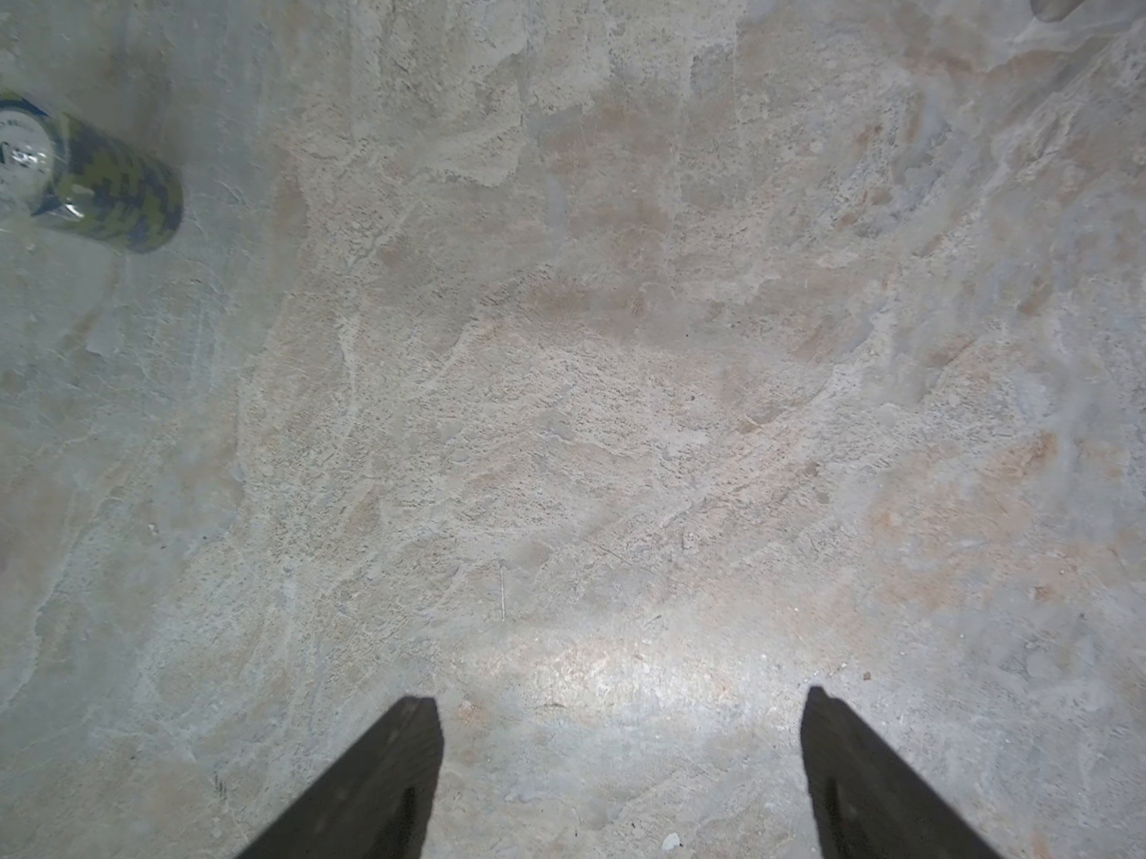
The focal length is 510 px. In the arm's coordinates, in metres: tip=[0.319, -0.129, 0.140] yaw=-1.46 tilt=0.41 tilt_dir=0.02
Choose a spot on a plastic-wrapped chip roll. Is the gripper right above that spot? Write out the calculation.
Plastic-wrapped chip roll: pixel (51, 174)
Spot straight below the gripper: (615, 528)
Error right in the image ≈ -0.185 m
Error up in the image ≈ 0.125 m
Image right, in the arm's axes = (cos(yaw), sin(yaw)) = (cos(-1.46), sin(-1.46)) = (0.111, -0.994)
Image up, in the arm's axes = (-sin(yaw), cos(yaw)) = (0.994, 0.111)
Move = error right × image right + error up × image up = -0.185 × (0.111, -0.994) + 0.125 × (0.994, 0.111) = (0.104, 0.198) m
Goal = tip + move = (0.319, -0.129) + (0.104, 0.198) = (0.423, 0.069) m
Distance to move = √(0.104² + 0.198²) = 0.224 m
Lined up (within 0.02 m)? 0.224 ≥ 0.02, so no
